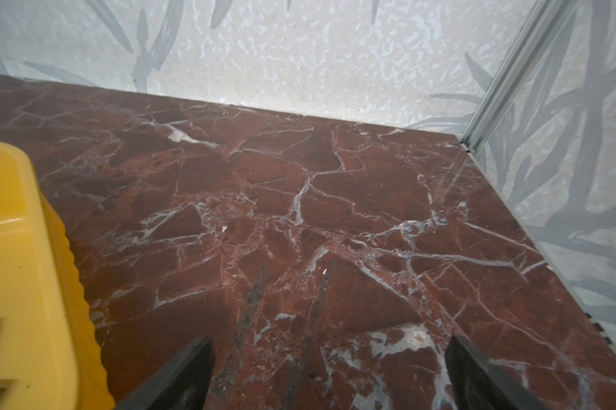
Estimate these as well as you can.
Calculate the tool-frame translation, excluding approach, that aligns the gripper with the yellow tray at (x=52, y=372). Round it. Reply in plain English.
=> Slide 4 inches to the left and 0 inches down.
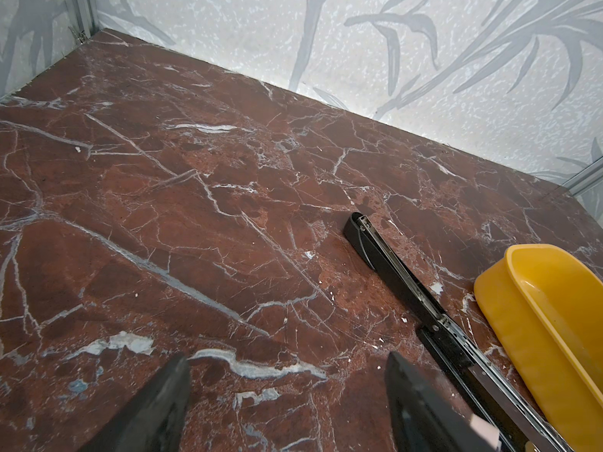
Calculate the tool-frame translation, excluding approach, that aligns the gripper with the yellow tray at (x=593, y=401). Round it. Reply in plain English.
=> Slide 11 inches to the right and 6 inches down.
